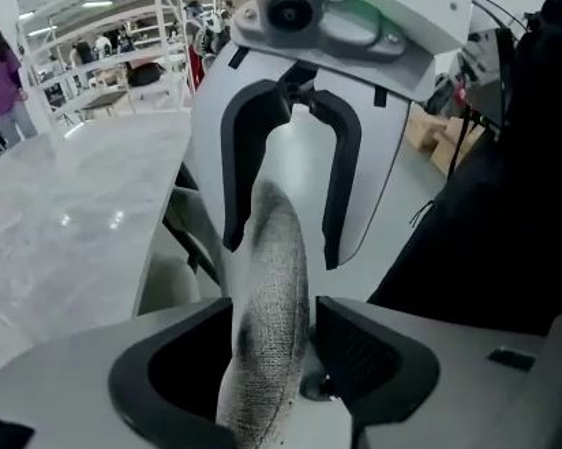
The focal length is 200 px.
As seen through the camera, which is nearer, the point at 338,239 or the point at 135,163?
the point at 338,239

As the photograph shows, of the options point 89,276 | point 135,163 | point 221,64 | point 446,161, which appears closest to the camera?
point 221,64

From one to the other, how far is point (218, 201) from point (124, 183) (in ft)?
0.635

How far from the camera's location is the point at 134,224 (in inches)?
7.24

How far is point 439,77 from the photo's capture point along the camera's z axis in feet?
4.835

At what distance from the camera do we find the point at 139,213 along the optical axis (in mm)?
192

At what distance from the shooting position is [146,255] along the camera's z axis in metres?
0.166

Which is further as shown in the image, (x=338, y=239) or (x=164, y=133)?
(x=164, y=133)

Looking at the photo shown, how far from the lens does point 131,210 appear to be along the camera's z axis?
0.635ft

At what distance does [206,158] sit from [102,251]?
0.152 m

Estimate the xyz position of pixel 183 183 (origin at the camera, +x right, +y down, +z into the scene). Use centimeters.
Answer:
(-22.4, -9.1, 43.8)

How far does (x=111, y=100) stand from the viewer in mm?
1337

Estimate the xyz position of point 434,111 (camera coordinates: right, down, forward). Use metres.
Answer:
(1.572, -1.097, 1.617)

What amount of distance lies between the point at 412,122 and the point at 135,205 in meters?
2.330

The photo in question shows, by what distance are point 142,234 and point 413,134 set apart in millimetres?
2287

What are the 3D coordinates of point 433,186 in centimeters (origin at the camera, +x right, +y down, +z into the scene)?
(124.2, -28.1, 144.8)

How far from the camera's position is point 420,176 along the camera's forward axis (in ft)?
4.966

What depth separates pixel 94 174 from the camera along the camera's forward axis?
0.228m

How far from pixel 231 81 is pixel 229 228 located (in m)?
0.089

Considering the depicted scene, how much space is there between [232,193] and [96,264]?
0.159m

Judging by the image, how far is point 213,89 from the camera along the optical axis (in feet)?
0.343

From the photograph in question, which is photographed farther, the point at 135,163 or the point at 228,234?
the point at 135,163

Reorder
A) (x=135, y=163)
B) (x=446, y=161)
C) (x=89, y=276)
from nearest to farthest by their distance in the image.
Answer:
(x=89, y=276), (x=135, y=163), (x=446, y=161)
